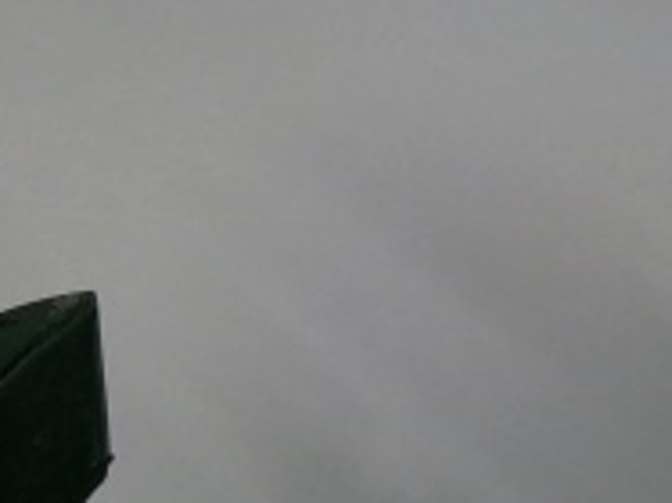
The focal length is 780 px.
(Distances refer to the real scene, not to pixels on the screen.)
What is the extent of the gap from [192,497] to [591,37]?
0.536 feet

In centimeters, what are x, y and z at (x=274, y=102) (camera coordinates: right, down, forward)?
(-1.7, -4.2, 22.2)

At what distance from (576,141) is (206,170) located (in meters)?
0.097

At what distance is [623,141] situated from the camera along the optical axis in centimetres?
19.7

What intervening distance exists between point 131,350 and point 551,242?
0.100 m

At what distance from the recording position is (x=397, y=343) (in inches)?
6.79

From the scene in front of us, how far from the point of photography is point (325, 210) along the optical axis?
197 mm

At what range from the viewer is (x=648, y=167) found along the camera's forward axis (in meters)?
0.191

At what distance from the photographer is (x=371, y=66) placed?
226 mm

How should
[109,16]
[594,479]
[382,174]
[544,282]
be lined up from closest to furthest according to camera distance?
1. [594,479]
2. [544,282]
3. [382,174]
4. [109,16]

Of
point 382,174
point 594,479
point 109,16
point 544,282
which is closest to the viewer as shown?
point 594,479

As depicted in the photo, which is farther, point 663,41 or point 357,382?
point 663,41

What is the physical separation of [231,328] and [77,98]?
96mm

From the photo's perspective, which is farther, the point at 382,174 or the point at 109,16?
the point at 109,16

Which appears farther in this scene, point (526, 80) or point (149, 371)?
point (526, 80)

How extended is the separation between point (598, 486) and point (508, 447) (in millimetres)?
19

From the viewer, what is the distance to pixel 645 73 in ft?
0.689

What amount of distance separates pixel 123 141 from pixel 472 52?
0.101 meters

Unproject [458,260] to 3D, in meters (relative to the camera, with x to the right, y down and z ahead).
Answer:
(0.029, 0.002, 0.183)

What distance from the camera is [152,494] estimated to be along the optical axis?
0.160 meters

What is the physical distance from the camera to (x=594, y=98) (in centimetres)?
20.7

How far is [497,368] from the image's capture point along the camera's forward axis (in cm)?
16.5

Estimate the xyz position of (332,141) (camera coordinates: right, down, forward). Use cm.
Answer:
(-0.1, -2.9, 21.0)
